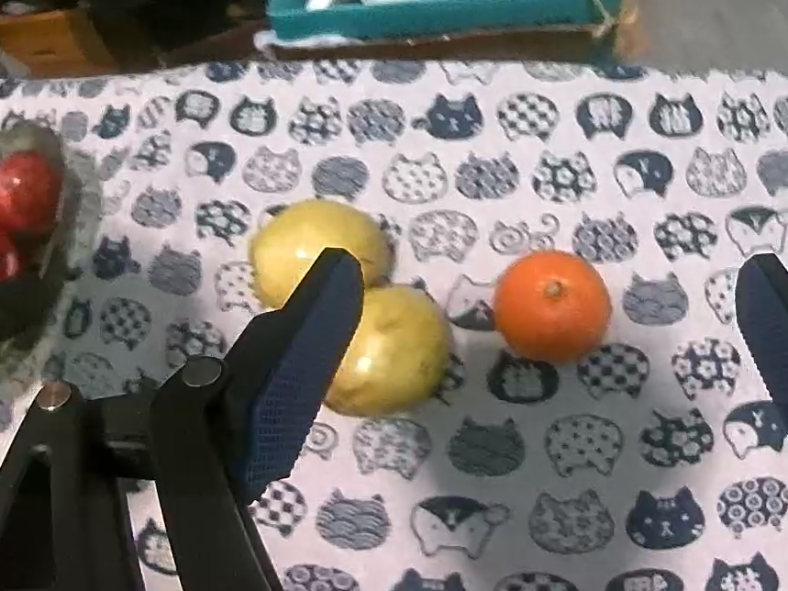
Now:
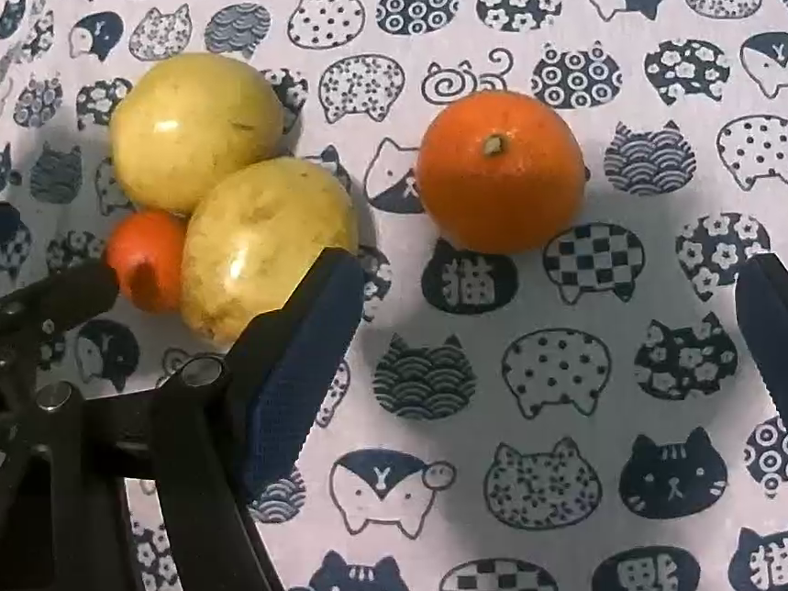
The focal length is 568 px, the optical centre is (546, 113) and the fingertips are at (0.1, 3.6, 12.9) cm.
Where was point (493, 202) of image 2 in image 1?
[550, 326]
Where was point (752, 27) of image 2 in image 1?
[737, 202]
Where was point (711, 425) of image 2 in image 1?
[693, 485]
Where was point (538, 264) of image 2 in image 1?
[574, 371]
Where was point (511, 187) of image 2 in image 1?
[563, 317]
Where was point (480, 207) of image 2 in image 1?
[541, 329]
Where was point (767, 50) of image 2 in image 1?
[746, 221]
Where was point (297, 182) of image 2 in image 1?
[413, 305]
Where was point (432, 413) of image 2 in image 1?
[492, 471]
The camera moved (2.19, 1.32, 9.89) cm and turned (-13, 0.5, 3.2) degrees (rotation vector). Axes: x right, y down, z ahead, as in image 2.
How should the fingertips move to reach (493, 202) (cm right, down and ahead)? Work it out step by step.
In image 1: (550, 326)
Lens distortion: small
Without the rotation = (550, 326) rotated by (13, -0.5, -3.2) degrees = (553, 188)
Shift in x = 553 - 493 = 60 px
Pixels from centre = 553 - 546 = 7 px
Depth = (focal length · move right - pixels from centre · move ahead) / shift = (568 · 2.19 - 7 · 9.89) / 60 = (1243.92 - 69.23) / 60 = 1174.69 / 60 = 19.6 cm
Right of the camera = (x - centre x) · depth / focal length = (493 - 546) · 19.6 / 568 = -1.8 cm
Down from the camera = (y - centre y) · depth / focal length = (202 - 113) · 19.6 / 568 = 3.1 cm
From the fingertips = (right, down, depth) - fingertips = (-1.8, 3.1, 19.6) - (0.1, 3.6, 12.9) = (-1.9, -0.5, 6.7) cm
Between the fingers? no
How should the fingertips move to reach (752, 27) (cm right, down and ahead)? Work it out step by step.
In image 1: (737, 202)
Lens distortion: too large to triangulate
Depth by eye ≈ 27.1 cm
Right of the camera ≈ 10.4 cm
Down from the camera ≈ -4.4 cm
From the fingertips = (right, down, depth) - fingertips = (10.4, -4.4, 27.1) - (0.1, 3.6, 12.9) = (10.3, -8.0, 14.2) cm
Between the fingers? no
